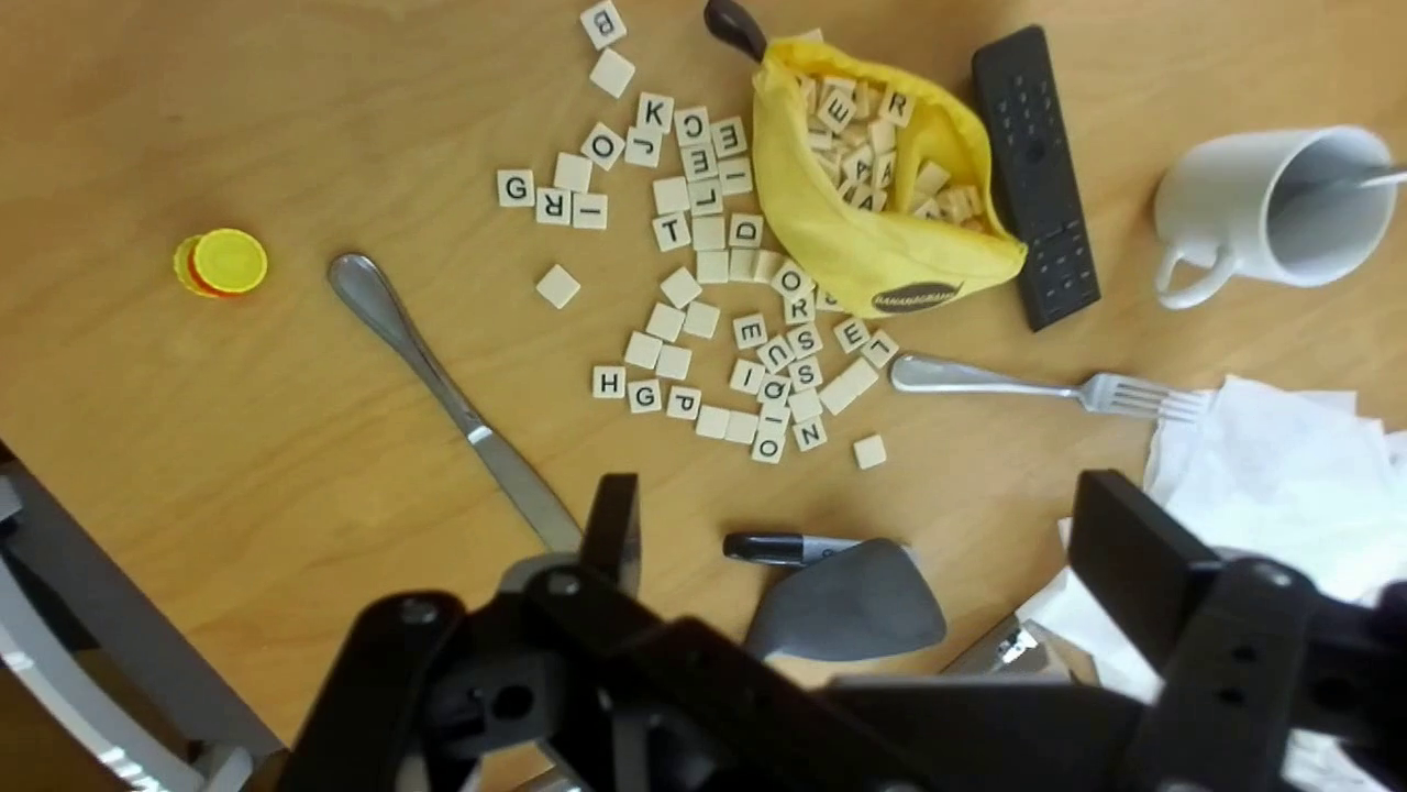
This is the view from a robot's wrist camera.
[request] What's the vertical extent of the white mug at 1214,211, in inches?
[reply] I'd say 4.3 inches.
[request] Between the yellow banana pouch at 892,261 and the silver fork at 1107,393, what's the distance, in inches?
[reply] About 7.8 inches apart.
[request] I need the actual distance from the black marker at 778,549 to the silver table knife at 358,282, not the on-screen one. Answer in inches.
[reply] About 11.8 inches.
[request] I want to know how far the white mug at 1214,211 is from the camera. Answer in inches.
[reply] Maybe 17.5 inches.
